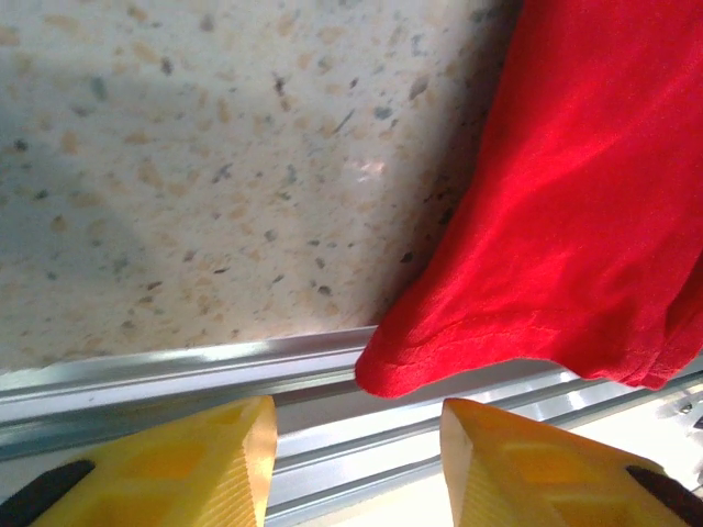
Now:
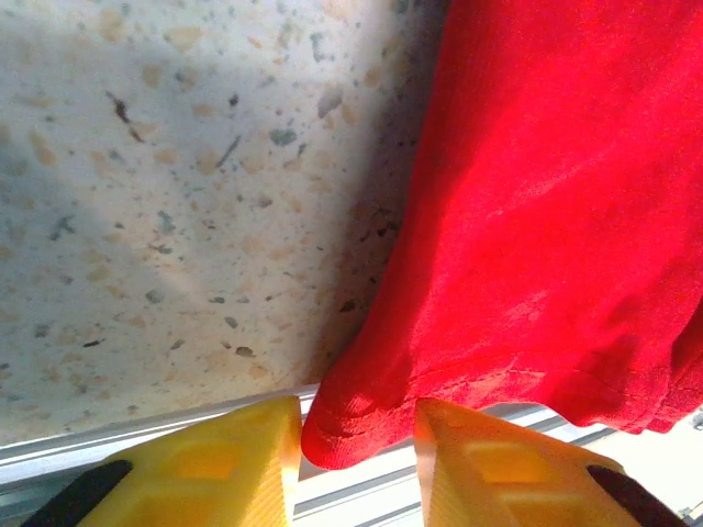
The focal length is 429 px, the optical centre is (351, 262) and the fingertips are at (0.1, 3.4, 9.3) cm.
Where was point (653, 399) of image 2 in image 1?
[648, 354]
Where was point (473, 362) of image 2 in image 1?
[501, 315]
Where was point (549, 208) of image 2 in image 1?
[573, 181]
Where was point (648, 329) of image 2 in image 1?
[646, 294]
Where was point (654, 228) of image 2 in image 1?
[655, 205]
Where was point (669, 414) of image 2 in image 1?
[662, 371]
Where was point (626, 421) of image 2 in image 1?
[625, 373]
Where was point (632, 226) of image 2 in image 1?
[637, 202]
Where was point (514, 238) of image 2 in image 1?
[544, 205]
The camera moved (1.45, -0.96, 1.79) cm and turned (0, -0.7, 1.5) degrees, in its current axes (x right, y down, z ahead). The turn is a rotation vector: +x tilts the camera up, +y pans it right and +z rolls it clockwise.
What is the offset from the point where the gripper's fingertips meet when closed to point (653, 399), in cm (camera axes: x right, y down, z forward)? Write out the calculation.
In image 1: (648, 354)
Lens distortion: small
Corrected for the turn = (648, 354) rotated by (0, 0.7, -1.5) degrees = (658, 347)
Disparity in y = 347 - 399 = -52 px
Pixels from centre = 347 - 262 = 85 px
Depth = (focal length * move down - pixels from centre * move ahead) / disparity = (429 * (-0.96) - 85 * 1.79) / (-52) = (-411.84 - 152.15) / (-52) = -563.99 / (-52) = 10.8 cm
Right of the camera = (x - centre x) * depth / focal length = (653 - 351) * 10.8 / 429 = 7.6 cm
Down from the camera = (y - centre y) * depth / focal length = (399 - 262) * 10.8 / 429 = 3.4 cm
Offset = (right, down, depth) - fingertips = (7.6, 3.4, 10.8) - (0.1, 3.4, 9.3) = (7.5, 0.0, 1.5) cm
Between the fingers? no
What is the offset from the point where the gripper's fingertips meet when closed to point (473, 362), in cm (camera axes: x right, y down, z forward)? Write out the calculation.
In image 1: (501, 315)
Lens distortion: small
Corrected for the turn = (501, 315) rotated by (0, 0.7, -1.5) degrees = (508, 311)
Disparity in y = 311 - 362 = -51 px
Pixels from centre = 311 - 262 = 49 px
Depth = (focal length * move down - pixels from centre * move ahead) / disparity = (429 * (-0.96) - 49 * 1.79) / (-51) = (-411.84 - 87.71) / (-51) = -499.55 / (-51) = 9.8 cm
Right of the camera = (x - centre x) * depth / focal length = (473 - 351) * 9.8 / 429 = 2.8 cm
Down from the camera = (y - centre y) * depth / focal length = (362 - 262) * 9.8 / 429 = 2.3 cm
Offset = (right, down, depth) - fingertips = (2.8, 2.3, 9.8) - (0.1, 3.4, 9.3) = (2.7, -1.1, 0.5) cm
Between the fingers? maybe
